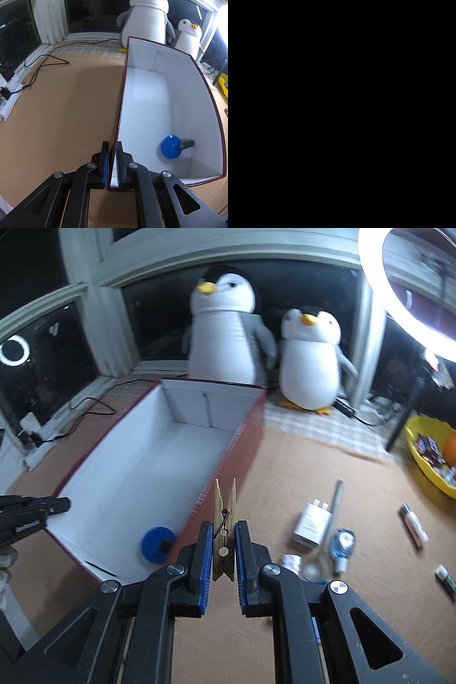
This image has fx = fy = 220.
[request] Tell me whether the blue disc seen at (156, 543) is closer to the camera than the wooden clothespin seen at (224, 526). Answer in JSON.
[reply] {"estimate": false}
[request] When you look at this picture and think about how far things are from the camera, which would you say is nearer, the grey stick seen at (337, 505) or the box seen at (138, 467)? Answer in JSON.
[reply] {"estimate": "grey stick"}
[request] Depth to the white charger plug seen at (312, 521), please. [cm] Answer in JSON.
[reply] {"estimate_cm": 24.2}
[request] camera to the surface at (177, 593) longer than camera to the surface at (138, 572)? Answer in JSON.
[reply] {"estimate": false}
[request] Please estimate how far the wooden clothespin seen at (224, 526) lies from the grey stick seen at (337, 505). [cm] Answer in JSON.
[reply] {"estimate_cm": 22.8}
[request] farther from camera: the surface at (284, 433) or the surface at (226, 528)? Answer in JSON.
[reply] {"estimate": "surface at (284, 433)"}
[request] When you look at this photo, can you tell me which of the two, the surface at (146, 296) or the surface at (176, 505), is positioned farther away from the camera that took it? Answer in JSON.
[reply] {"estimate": "surface at (146, 296)"}
[request] Work out how far the surface at (367, 412) is from the camera's viewpoint. [cm] Answer in JSON.
[reply] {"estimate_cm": 41.2}
